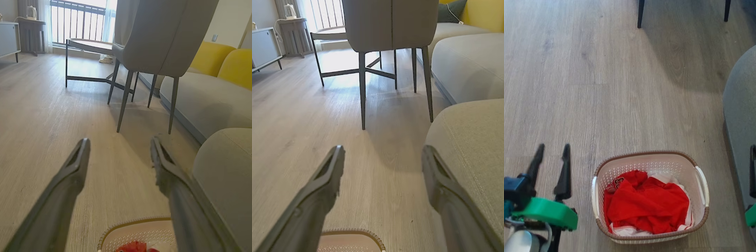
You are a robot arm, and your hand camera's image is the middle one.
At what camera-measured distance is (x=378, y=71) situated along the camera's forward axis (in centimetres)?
163.9

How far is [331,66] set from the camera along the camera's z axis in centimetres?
256.1

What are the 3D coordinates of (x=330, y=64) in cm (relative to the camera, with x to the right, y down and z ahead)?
(-64.6, -83.5, 269.5)

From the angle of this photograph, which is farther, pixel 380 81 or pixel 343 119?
pixel 380 81

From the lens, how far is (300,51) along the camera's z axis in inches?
136.89

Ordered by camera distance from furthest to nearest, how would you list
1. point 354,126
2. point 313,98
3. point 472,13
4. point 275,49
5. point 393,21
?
point 275,49
point 472,13
point 313,98
point 354,126
point 393,21

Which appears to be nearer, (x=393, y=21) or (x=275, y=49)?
(x=393, y=21)

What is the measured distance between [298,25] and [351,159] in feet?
10.41

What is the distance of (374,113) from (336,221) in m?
0.74

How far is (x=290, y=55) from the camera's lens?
11.455 ft

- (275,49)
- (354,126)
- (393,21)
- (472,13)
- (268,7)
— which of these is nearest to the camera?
(393,21)

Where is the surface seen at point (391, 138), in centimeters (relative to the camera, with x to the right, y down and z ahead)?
(7.0, 6.4, 102.1)

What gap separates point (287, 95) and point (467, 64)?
150.4cm

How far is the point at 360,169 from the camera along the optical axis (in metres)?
0.86

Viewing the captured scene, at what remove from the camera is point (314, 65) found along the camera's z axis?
2.70 metres

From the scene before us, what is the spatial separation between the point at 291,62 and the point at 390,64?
1.72 meters

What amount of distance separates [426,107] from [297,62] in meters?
2.46

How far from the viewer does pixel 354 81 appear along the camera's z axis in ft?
6.28

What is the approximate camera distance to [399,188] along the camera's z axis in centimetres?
74.4

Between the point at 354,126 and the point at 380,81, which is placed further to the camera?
the point at 380,81

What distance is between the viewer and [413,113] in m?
1.23

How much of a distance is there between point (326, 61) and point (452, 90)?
7.311 feet

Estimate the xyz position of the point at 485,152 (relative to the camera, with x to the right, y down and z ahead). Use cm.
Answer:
(18.6, 4.5, 34.8)
